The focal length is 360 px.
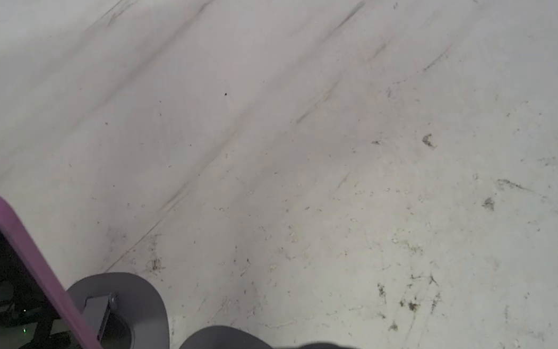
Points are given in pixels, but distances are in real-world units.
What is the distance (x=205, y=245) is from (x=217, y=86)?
0.374ft

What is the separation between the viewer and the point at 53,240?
0.772 feet

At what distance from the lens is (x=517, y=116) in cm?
29.7

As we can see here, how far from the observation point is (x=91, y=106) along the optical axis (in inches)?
10.25

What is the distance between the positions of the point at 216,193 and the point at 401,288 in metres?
0.138

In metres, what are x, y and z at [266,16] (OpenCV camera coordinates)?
(-0.013, -0.119, 0.293)

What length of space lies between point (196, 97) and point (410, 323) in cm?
21.0

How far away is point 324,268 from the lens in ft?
0.832

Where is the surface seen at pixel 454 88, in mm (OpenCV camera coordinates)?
(126, -59, 296)

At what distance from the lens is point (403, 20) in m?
0.305

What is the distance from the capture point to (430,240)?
0.267 meters

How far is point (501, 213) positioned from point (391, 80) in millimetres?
115

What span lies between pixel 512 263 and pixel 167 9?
1.004 ft

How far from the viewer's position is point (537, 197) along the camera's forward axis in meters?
0.285

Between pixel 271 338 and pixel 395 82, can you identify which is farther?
pixel 395 82

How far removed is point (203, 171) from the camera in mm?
259

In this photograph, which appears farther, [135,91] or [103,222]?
[135,91]

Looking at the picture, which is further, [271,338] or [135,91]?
[135,91]

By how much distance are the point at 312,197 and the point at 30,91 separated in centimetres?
23.3

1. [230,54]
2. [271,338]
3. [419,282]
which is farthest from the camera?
[230,54]

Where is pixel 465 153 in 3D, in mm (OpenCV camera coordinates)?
(129, -13, 285)

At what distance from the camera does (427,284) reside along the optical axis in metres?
0.260

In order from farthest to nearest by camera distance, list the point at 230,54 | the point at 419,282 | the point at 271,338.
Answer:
the point at 230,54, the point at 419,282, the point at 271,338
